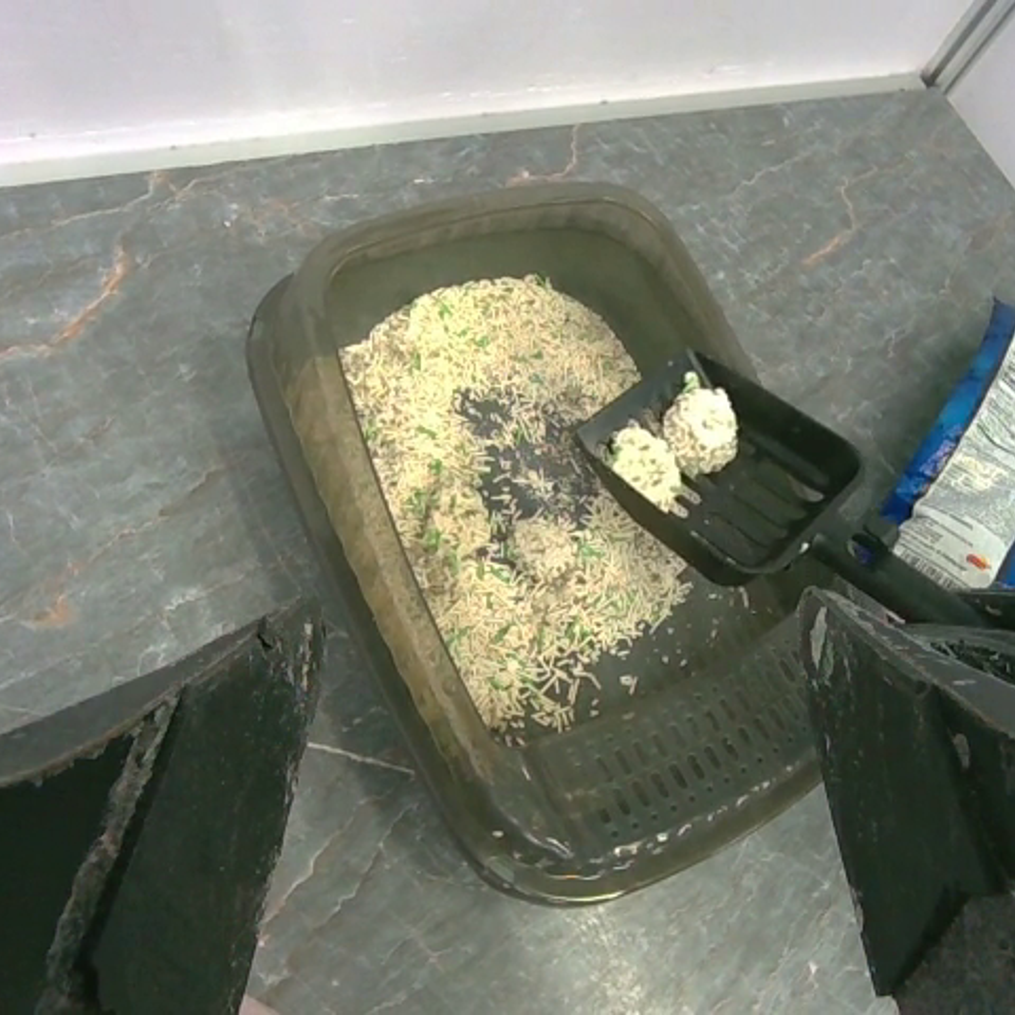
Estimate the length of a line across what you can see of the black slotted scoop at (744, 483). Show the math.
True span ≈ 16.7 cm
Endpoints: (629, 391), (916, 621)
Apparent span = √((916 - 629)² + (621 - 391)²) = 368 px
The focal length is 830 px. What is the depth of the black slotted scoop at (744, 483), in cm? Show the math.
Depth = focal length × true span / apparent span = 830 × 16.7 / 368 = 37.7 cm
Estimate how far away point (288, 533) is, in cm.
44.5
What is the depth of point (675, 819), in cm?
36.3
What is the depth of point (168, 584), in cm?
41.5
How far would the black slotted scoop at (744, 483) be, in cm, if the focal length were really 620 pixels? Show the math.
Depth = focal length × true span / apparent span = 620 × 16.7 / 368 = 28.1 cm
